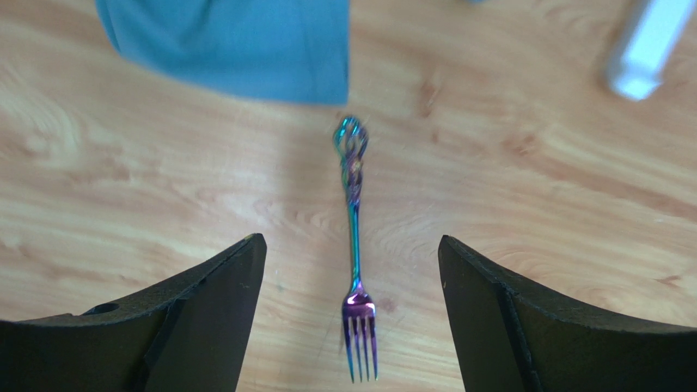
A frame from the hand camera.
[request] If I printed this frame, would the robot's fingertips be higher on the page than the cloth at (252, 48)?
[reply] No.
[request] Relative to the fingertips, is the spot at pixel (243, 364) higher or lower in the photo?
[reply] The spot at pixel (243, 364) is lower in the photo.
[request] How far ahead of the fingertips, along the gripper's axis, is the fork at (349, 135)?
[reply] Around 12.8 centimeters to go.
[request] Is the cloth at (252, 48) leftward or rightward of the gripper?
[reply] I'd say left.
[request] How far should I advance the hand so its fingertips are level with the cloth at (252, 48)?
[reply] It's 15.4 centimeters.
